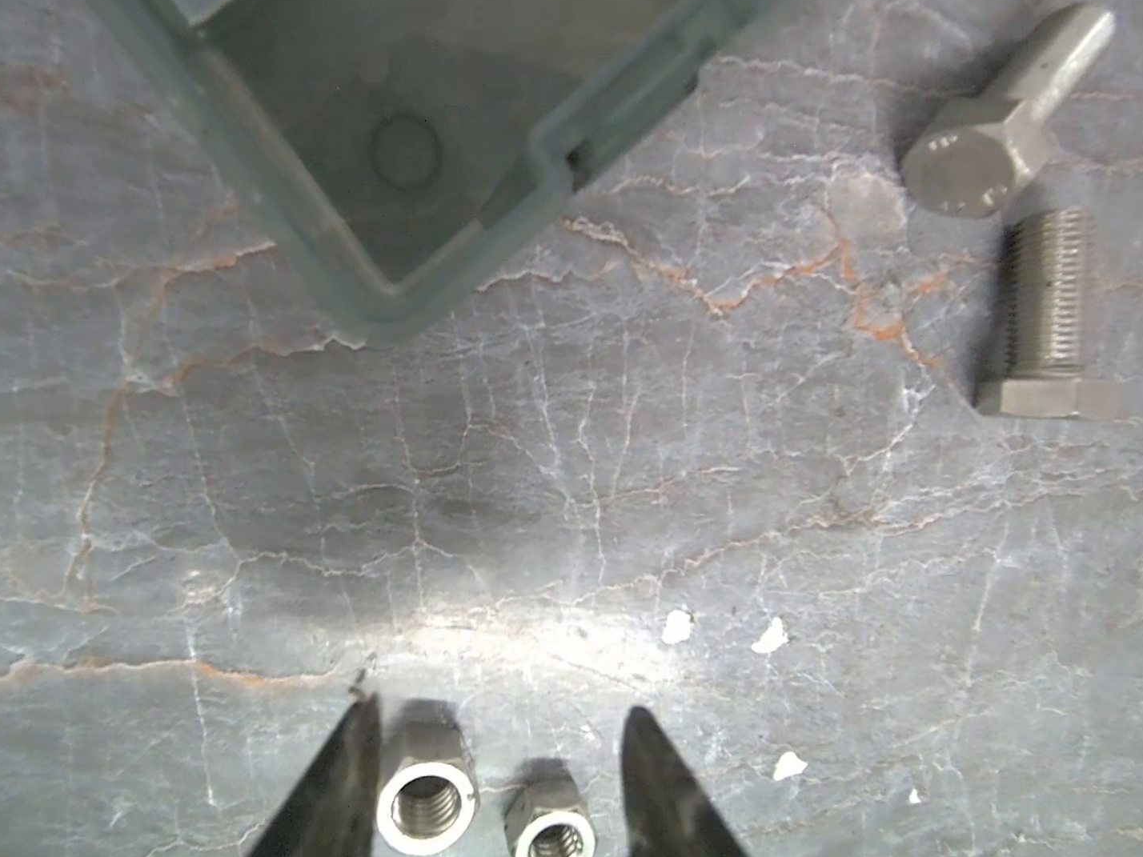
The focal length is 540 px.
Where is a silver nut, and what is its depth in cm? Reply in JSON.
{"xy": [549, 831], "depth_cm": 14.4}
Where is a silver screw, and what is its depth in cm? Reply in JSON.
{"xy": [981, 151], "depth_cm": 12.0}
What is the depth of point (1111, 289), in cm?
15.5
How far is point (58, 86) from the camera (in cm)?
10.4
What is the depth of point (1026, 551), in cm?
16.4
